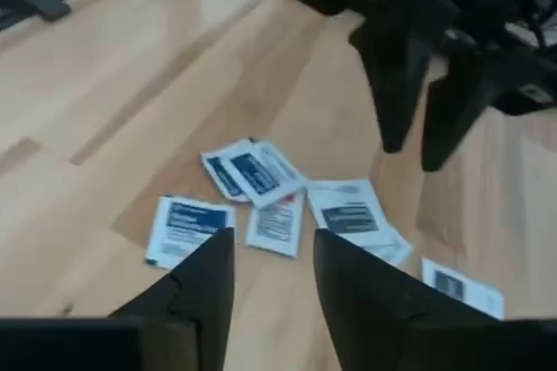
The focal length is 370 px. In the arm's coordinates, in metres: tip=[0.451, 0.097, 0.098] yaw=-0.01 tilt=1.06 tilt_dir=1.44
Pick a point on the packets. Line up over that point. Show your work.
Packets: pixel (273, 209)
Where the gripper would land: (216, 343)
Error right in the picture ~ 0.035 m
Error up in the picture ~ 0.088 m
Picture right, in the arm's axes = (cos(yaw), sin(yaw)) = (cos(-0.01), sin(-0.01)) = (1.000, -0.010)
Picture up, in the arm's axes = (-sin(yaw), cos(yaw)) = (0.010, 1.000)
Move = error right * picture right + error up * picture up = 0.035 * (1.000, -0.010) + 0.088 * (0.010, 1.000) = (0.036, 0.088) m
Target = tip + move = (0.451, 0.097) + (0.036, 0.088) = (0.487, 0.185) m
Distance to move = sqrt(0.036**2 + 0.088**2) = 0.095 m
Lined up already (within 0.02 m)? 0.095 >= 0.02, so no
